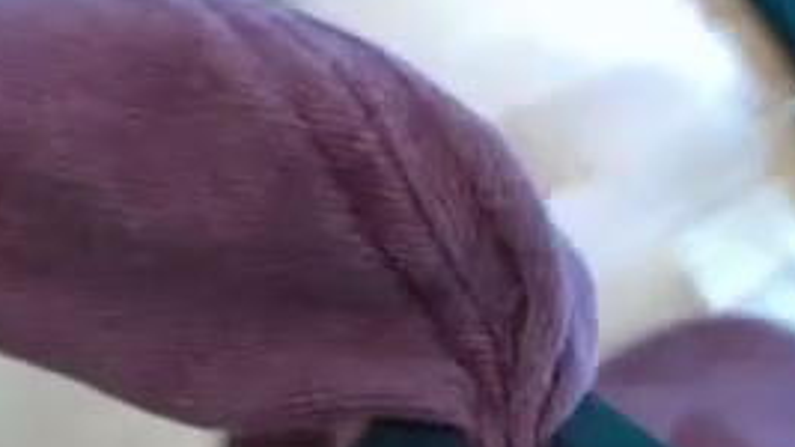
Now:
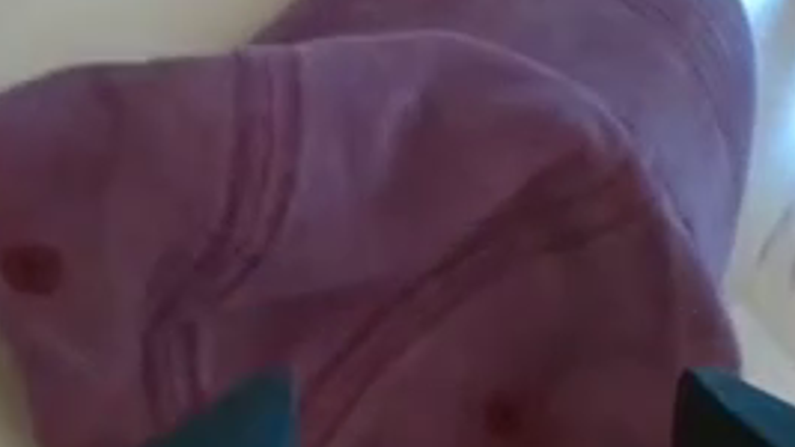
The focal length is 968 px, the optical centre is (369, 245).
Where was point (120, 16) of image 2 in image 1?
hidden
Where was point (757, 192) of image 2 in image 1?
out of view
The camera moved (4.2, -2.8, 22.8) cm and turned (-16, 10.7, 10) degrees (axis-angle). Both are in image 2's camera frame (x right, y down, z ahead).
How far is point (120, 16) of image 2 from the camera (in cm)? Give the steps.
Match in image 1: hidden, so can't triangulate
Estimated depth ≈ 21.1 cm
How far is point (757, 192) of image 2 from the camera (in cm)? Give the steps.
Match in image 1: out of view, so can't triangulate
Estimated depth ≈ 31.6 cm
